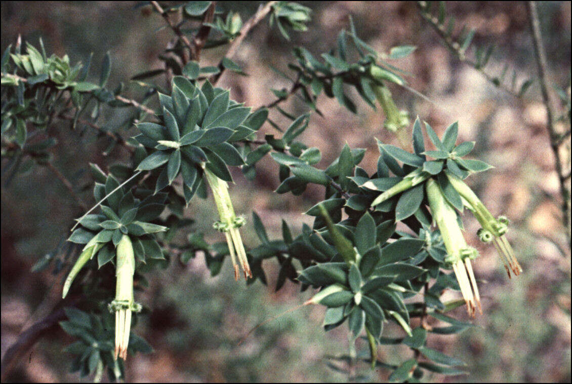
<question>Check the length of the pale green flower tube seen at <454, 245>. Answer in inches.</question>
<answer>1.3</answer>
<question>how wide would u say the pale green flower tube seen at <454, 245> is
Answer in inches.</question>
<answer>0.2</answer>
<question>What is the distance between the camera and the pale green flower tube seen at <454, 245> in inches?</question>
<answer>5.8</answer>
